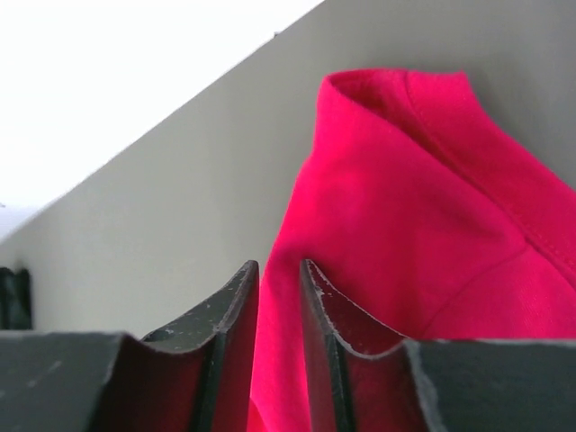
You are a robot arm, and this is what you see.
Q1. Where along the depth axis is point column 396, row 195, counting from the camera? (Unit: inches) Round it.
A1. 5 inches

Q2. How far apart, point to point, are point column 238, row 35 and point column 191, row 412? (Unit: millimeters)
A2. 163 millimeters

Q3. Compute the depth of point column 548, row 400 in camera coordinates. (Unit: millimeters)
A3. 30 millimeters

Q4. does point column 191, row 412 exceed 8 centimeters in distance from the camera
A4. No

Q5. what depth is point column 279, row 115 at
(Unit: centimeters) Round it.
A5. 16 centimeters

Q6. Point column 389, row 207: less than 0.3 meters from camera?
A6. Yes

